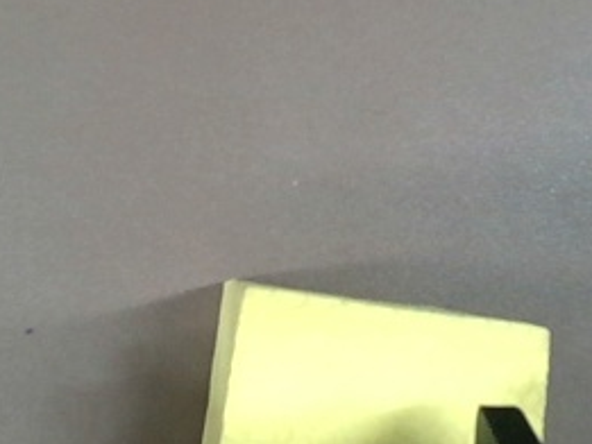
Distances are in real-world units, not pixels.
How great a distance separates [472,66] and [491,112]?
0.01m

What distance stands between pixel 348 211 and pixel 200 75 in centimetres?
5.2

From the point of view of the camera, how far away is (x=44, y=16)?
0.732 ft

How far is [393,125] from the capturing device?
0.23 m

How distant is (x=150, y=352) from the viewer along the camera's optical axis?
22.2 cm

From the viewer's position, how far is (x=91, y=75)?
224mm

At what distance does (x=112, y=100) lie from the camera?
22.4 centimetres

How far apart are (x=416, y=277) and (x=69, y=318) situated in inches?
3.47

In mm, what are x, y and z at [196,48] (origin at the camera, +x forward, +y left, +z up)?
(227, 26, 46)

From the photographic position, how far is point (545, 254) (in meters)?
0.23

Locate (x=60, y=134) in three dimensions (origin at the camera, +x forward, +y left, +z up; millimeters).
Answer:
(222, 60, 23)

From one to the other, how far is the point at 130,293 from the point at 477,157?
9.7cm

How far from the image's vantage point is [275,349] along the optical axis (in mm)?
164

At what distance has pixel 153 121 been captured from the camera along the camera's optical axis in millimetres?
225

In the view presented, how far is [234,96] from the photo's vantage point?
0.747 ft

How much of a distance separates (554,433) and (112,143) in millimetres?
135

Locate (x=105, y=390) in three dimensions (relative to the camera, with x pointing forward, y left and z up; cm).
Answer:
(22.0, 4.7, -4.1)

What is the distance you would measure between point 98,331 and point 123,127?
0.169ft
